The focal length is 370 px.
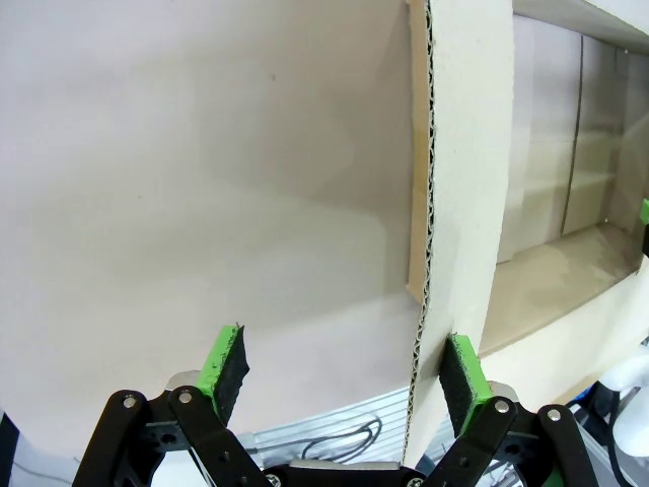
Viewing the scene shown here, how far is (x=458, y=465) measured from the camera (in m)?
0.076

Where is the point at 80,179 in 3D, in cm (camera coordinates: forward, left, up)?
(20.5, 16.2, 4.6)

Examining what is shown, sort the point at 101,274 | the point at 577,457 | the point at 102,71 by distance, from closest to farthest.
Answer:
1. the point at 577,457
2. the point at 102,71
3. the point at 101,274

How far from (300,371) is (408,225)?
171 mm

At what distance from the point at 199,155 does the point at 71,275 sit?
0.438ft

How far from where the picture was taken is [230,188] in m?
0.244

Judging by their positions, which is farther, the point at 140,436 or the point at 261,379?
the point at 261,379

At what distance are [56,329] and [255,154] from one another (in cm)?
21.6

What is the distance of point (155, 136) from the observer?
8.34 inches

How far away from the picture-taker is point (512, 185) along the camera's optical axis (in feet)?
1.042

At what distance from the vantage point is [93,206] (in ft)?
0.707

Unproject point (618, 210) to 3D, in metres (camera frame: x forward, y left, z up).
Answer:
(0.385, -0.398, 0.052)

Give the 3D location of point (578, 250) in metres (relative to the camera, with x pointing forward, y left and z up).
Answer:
(0.353, -0.291, -0.001)

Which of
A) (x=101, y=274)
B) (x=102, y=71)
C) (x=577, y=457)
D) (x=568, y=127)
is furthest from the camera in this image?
(x=568, y=127)

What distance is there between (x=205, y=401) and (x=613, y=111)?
0.504 meters

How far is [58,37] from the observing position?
0.521 feet

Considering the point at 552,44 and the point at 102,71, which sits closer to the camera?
the point at 102,71

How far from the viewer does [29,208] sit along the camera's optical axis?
7.79 inches

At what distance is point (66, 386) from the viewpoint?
0.265 metres

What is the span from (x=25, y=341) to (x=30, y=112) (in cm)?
19.1

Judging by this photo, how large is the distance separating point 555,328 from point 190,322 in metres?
0.302

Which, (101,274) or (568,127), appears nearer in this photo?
(101,274)

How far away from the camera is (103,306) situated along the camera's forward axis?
0.815 ft
